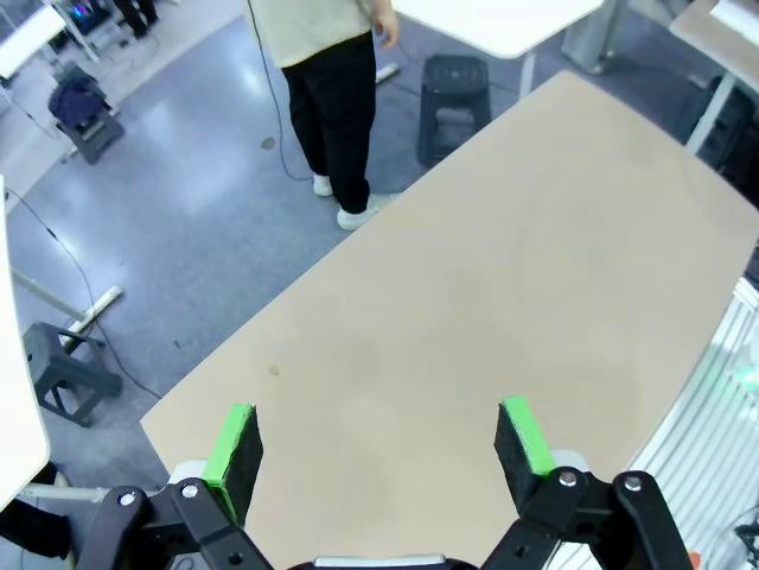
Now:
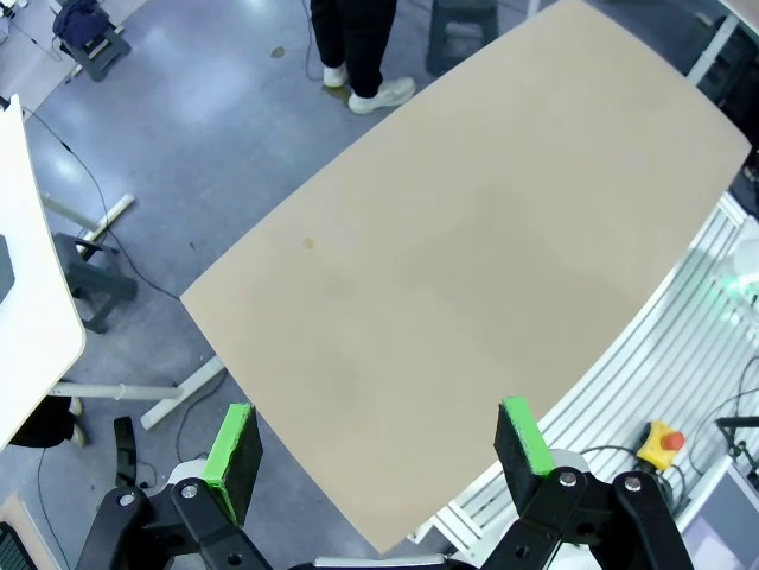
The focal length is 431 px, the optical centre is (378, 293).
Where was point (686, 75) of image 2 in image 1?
[684, 144]
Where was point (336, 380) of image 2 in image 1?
[305, 524]
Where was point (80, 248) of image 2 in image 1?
[64, 339]
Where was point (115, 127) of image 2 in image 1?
[106, 214]
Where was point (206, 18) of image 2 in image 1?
[199, 105]
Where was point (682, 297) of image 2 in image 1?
[697, 400]
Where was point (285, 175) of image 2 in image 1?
[273, 273]
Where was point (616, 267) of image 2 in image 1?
[624, 385]
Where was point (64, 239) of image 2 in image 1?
[47, 329]
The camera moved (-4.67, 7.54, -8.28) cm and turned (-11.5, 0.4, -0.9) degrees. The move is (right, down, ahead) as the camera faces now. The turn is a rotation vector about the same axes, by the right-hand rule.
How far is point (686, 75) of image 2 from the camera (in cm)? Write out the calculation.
In image 1: (684, 144)
Lens distortion: too large to triangulate
Estimated depth ≈ 171.8 cm
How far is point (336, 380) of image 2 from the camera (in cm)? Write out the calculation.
In image 1: (305, 524)
Lens distortion: too large to triangulate
Estimated depth ≈ 70.9 cm
